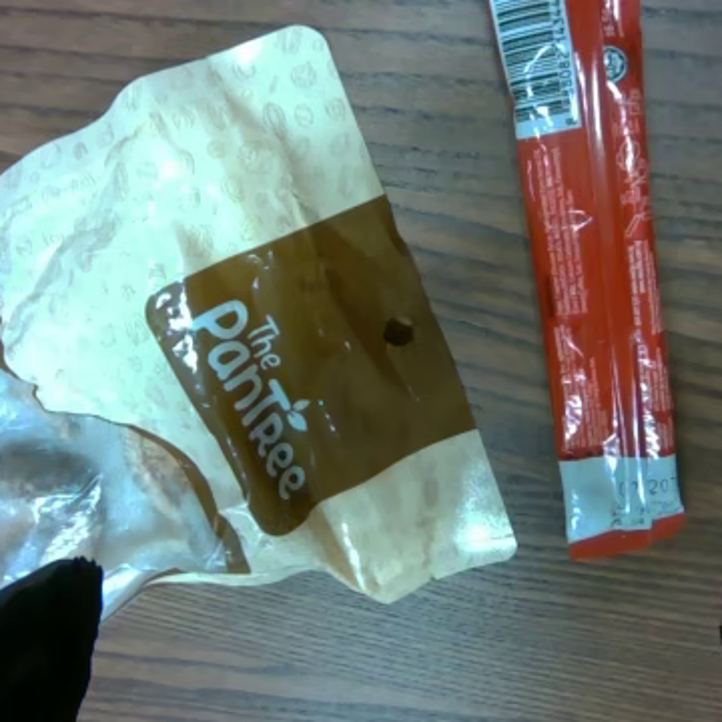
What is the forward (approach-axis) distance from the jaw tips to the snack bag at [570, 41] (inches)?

3.4

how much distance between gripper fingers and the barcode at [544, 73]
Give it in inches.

4.4

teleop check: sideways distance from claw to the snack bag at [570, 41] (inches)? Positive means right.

+1.3

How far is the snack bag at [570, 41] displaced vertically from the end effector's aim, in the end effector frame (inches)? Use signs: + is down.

-3.0

